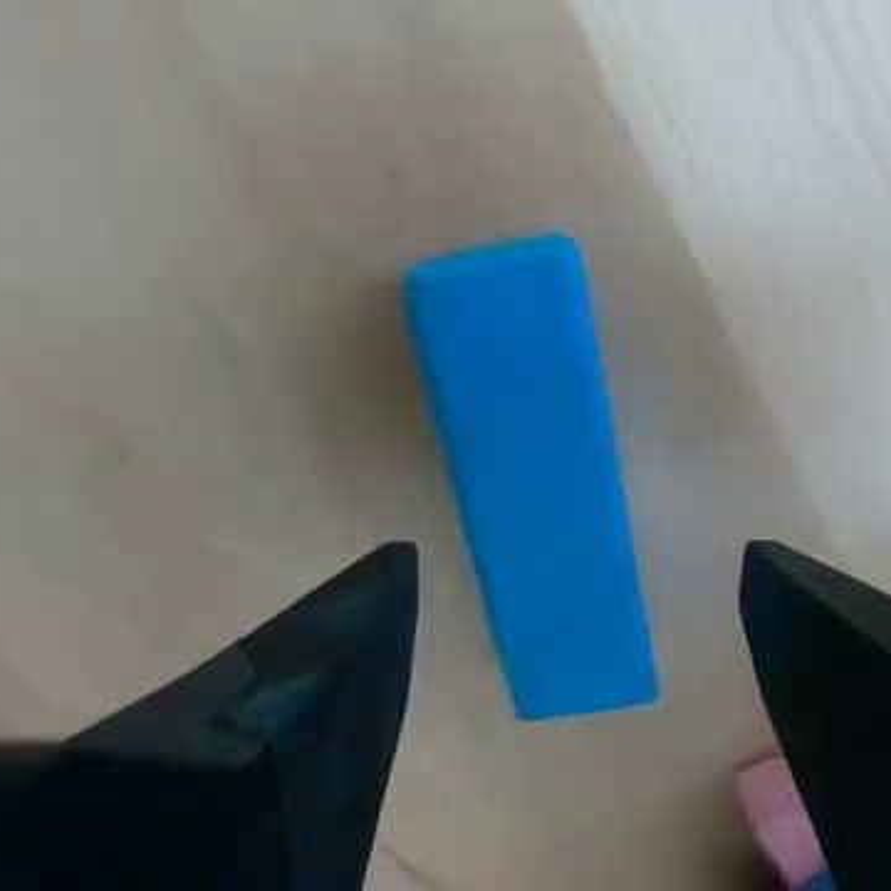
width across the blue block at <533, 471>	24 millimetres
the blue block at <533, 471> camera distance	115 millimetres
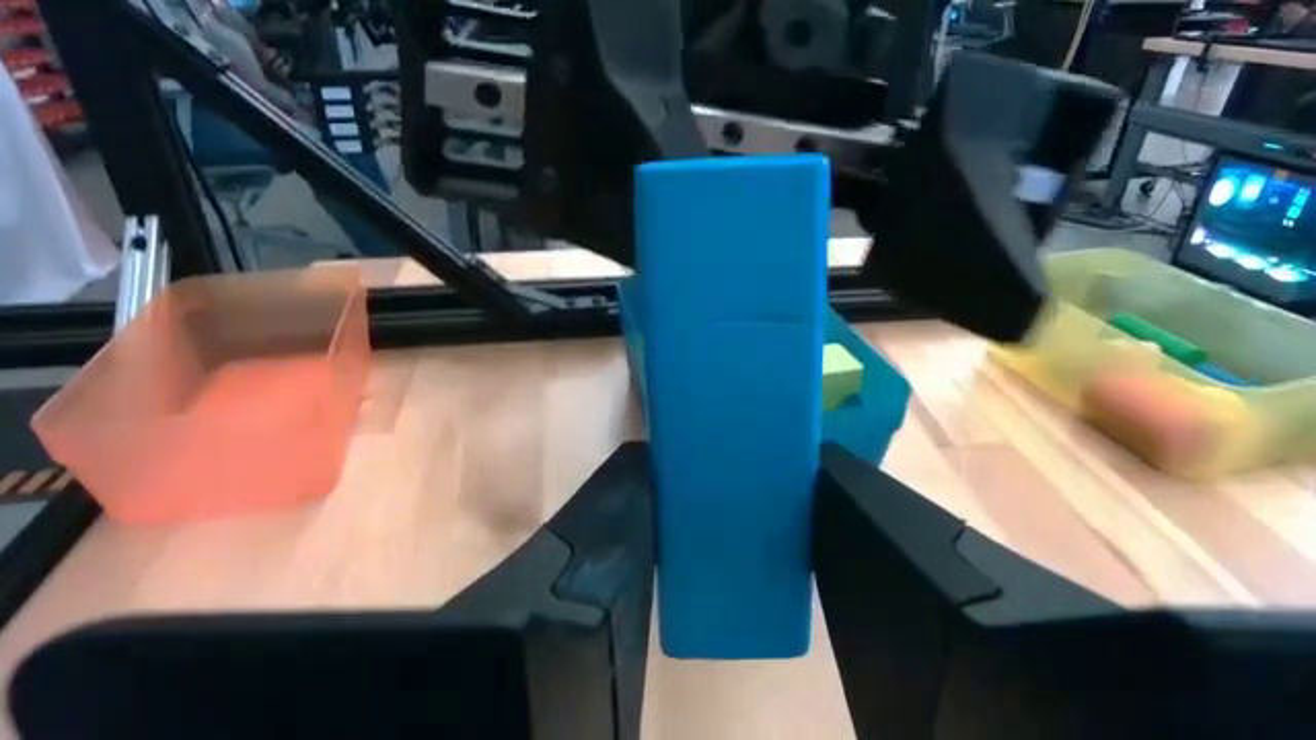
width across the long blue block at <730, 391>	25 millimetres
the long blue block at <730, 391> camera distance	93 millimetres
